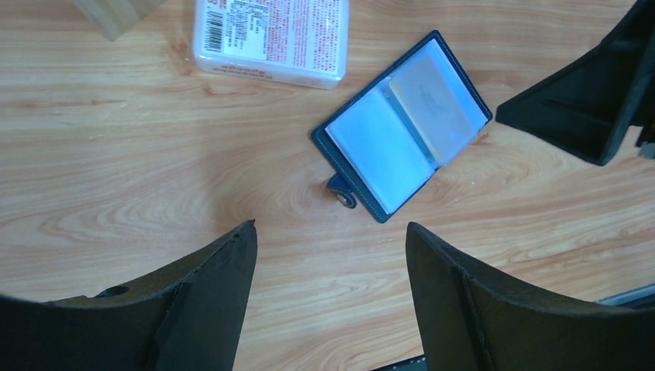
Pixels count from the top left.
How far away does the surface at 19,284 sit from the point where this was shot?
around 221 mm
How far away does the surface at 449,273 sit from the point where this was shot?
around 94 mm
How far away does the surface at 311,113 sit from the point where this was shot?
around 279 mm
